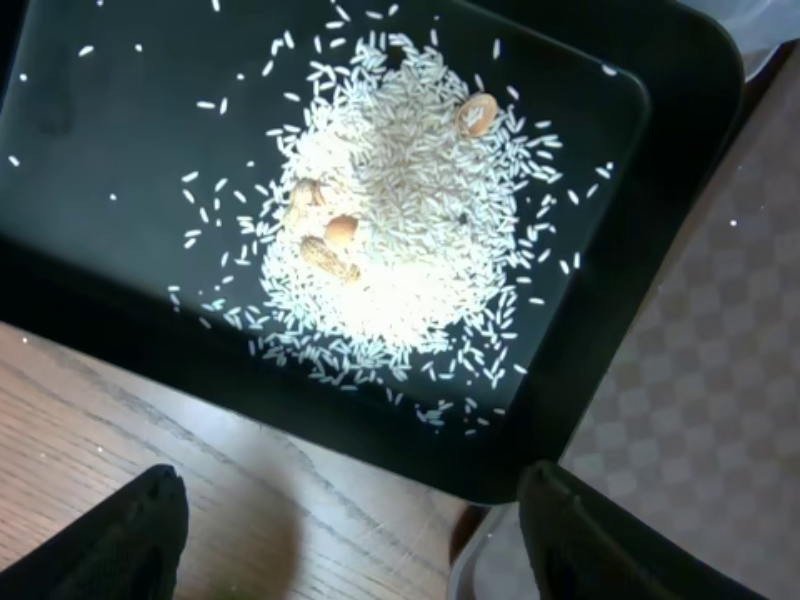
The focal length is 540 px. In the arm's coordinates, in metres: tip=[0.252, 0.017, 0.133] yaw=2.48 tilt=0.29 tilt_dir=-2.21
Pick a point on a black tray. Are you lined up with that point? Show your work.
Black tray: at (55, 257)
Going straight down, the gripper lands at: (347, 326)
Gap right in the picture: about -0.127 m
Gap up in the picture: about 0.028 m
Picture right, in the arm's axes = (cos(yaw), sin(yaw)) = (cos(2.48), sin(2.48)) = (-0.789, 0.614)
Picture up, in the arm's axes = (-sin(yaw), cos(yaw)) = (-0.614, -0.789)
Move = gap right * picture right + gap up * picture up = -0.127 * (-0.789, 0.614) + 0.028 * (-0.614, -0.789) = (0.083, -0.100) m
Goal = tip + move = (0.252, 0.017) + (0.083, -0.100) = (0.335, -0.083) m
Distance to move = sqrt(0.083^2 + (-0.100)^2) = 0.130 m
Lined up (within 0.02 m)? 0.130 >= 0.02, so no
